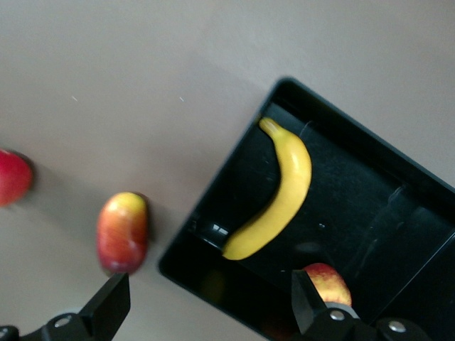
[request] With a gradient filter shading the upper part of the frame, which of the banana or the apple receives heavier shading?
A) the apple
B) the banana
[reply] B
[request] Looking at a see-through print of this image from behind, is the mango to the left or right of the apple?
A) left
B) right
[reply] B
[request] Taking the top-left corner as the origin, which would have the minimum y pixel coordinate, the apple or the banana?
A) the apple
B) the banana
[reply] B
[request] If a vertical crop line were drawn between the mango and the banana, which side, left or right, should you keep to retain the banana?
A) left
B) right
[reply] B
[request] Taking rightward in the camera view as positive, is the sideways position of the apple minus that of the gripper negative or positive?
A) negative
B) positive
[reply] B
